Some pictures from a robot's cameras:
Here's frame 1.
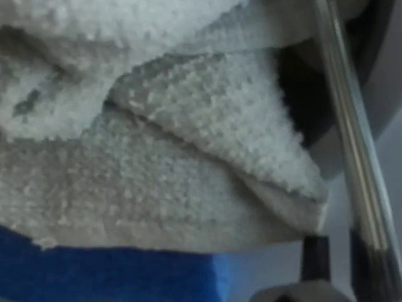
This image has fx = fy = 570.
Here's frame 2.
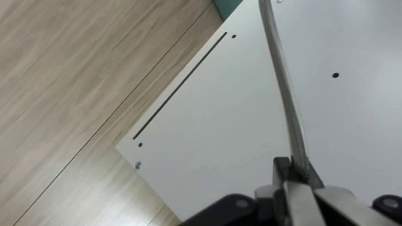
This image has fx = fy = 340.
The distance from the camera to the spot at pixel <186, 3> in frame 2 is 70 inches.
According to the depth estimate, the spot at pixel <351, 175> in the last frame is 9 inches from the camera.
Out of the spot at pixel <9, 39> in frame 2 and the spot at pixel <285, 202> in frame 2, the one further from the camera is the spot at pixel <9, 39> in frame 2.
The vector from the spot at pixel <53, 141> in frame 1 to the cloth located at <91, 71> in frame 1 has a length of 1 inch.
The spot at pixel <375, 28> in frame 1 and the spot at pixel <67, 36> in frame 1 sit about 3 inches from each other.
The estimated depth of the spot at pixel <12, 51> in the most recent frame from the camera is 55 inches.
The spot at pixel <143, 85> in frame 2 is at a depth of 74 inches.
